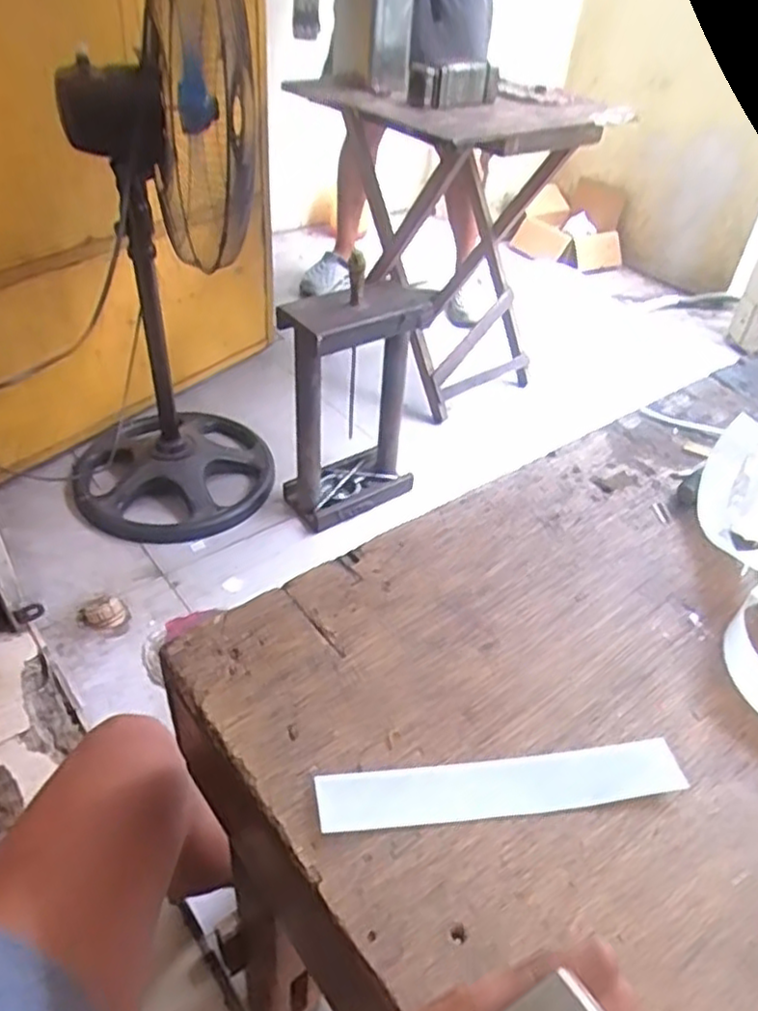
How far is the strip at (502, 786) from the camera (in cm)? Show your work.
Opposite edges: (316, 808), (679, 767)
Actual size ≈ 19.4 cm
Size in the image = √((679 − 316)² + (808 − 767)²) = 365 px
Focal length ≈ 710 px
Depth = focal length × actual size / size in the image = 710 × 19.4 / 365 = 37.7 cm
